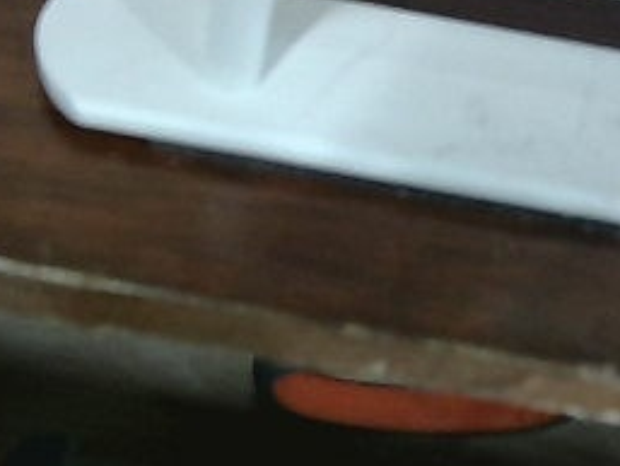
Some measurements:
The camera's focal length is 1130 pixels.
What's the depth of point (201, 305) in this frame?

Around 12.2cm.

What's the depth of point (276, 344) in this frame?

Around 12.4cm.

What's the depth of point (297, 39) in this frame?

Around 13.6cm.

What's the depth of point (587, 32) in this frame?

Around 17.4cm.

What's the depth of point (129, 1) in this frame?

Around 13.7cm.

